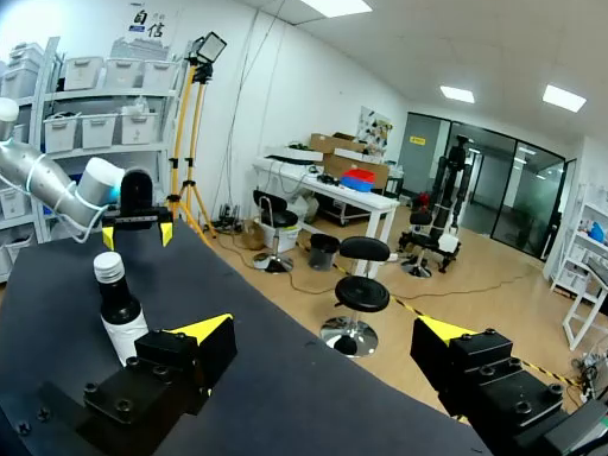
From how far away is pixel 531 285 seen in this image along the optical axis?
2.194 m

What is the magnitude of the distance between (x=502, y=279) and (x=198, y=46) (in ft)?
12.539

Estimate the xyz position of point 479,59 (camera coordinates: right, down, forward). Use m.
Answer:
(1.899, -1.945, 1.814)

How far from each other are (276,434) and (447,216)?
2883mm

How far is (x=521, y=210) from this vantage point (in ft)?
10.793

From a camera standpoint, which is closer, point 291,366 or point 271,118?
point 291,366

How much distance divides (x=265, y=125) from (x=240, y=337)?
103.26 inches

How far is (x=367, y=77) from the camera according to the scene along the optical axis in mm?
3434

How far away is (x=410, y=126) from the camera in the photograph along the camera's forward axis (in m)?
4.664

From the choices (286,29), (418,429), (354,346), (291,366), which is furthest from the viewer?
(286,29)

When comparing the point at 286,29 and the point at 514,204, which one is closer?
the point at 286,29

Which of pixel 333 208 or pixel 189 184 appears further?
pixel 333 208

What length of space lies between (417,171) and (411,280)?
3354 mm

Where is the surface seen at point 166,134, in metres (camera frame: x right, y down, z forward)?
(-1.130, -0.758, 1.721)

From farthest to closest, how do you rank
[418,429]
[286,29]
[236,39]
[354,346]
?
[286,29] > [236,39] > [354,346] > [418,429]

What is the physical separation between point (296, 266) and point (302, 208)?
0.871 meters

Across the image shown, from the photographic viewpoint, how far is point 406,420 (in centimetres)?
25.9

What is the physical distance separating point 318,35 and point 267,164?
1923 millimetres

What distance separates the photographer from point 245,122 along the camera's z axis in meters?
2.453

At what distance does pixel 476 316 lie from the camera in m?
1.653

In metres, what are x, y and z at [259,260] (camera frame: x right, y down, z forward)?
(-0.387, 0.279, 2.132)

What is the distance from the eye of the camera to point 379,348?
1.341 meters

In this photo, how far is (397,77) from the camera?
341.8 cm
